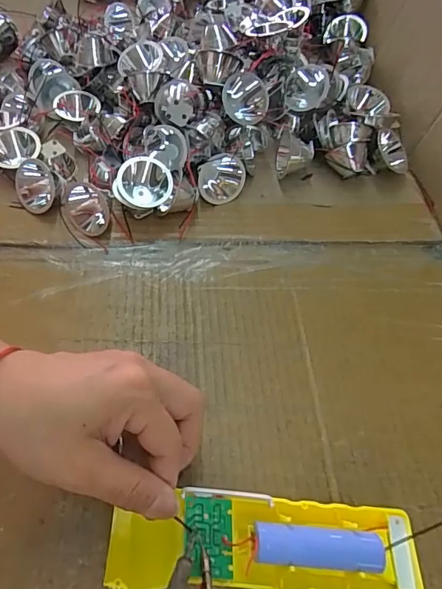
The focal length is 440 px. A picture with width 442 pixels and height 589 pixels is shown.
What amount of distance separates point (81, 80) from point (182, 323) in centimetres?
26.1

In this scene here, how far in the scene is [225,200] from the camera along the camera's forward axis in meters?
0.37

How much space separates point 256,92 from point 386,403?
0.26 m

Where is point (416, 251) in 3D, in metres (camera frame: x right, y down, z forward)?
(0.155, -0.038, 0.373)

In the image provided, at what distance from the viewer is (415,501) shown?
28.6 cm

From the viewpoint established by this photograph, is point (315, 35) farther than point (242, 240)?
Yes

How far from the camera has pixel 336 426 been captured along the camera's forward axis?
0.996ft

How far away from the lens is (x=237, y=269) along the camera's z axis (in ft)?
1.17

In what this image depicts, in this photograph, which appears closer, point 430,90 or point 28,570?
point 28,570

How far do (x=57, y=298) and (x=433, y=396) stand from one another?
26.9 centimetres

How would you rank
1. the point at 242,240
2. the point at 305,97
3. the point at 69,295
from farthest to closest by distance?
the point at 305,97
the point at 242,240
the point at 69,295

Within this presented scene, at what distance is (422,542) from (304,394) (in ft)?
0.31

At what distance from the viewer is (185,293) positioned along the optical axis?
340mm

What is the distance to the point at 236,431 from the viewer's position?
295 mm

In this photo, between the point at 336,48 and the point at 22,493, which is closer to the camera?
the point at 22,493

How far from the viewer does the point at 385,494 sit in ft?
0.94

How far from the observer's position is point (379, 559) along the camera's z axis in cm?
24.7

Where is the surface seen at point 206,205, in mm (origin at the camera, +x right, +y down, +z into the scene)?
(-14, -79, 375)

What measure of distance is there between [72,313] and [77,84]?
0.24 meters

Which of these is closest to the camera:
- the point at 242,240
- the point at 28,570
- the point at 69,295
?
the point at 28,570

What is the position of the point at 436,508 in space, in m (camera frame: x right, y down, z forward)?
(0.120, 0.119, 0.285)

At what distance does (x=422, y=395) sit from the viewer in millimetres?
317

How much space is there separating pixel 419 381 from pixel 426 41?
0.29 m
